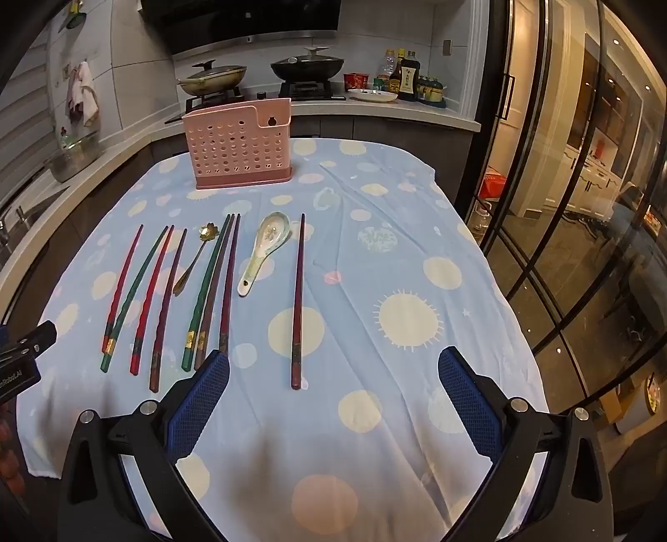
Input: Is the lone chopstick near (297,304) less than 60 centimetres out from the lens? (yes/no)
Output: yes
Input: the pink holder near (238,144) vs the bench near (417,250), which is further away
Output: the pink holder
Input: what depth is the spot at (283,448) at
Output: around 15.9 centimetres
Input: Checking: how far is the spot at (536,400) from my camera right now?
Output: around 17.5 centimetres
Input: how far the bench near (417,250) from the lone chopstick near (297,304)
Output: around 16.4 centimetres
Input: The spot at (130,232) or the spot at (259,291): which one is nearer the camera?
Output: the spot at (259,291)
